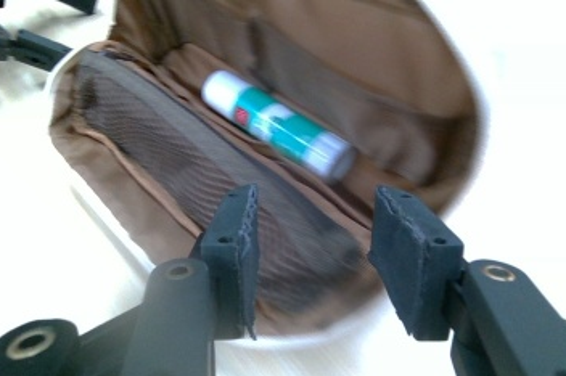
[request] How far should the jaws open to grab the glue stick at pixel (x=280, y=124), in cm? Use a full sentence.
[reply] Measured across, the glue stick at pixel (x=280, y=124) comes to 2.3 centimeters.
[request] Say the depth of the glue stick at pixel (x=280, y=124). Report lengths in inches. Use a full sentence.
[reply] The camera is separated from the glue stick at pixel (x=280, y=124) by 7.4 inches.
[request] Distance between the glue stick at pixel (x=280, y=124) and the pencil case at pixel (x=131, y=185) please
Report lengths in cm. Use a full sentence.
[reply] A straight line from the glue stick at pixel (x=280, y=124) to the pencil case at pixel (x=131, y=185) would be 8.8 centimeters long.
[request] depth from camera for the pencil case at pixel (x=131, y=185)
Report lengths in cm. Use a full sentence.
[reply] The depth of the pencil case at pixel (x=131, y=185) is 19.0 centimeters.
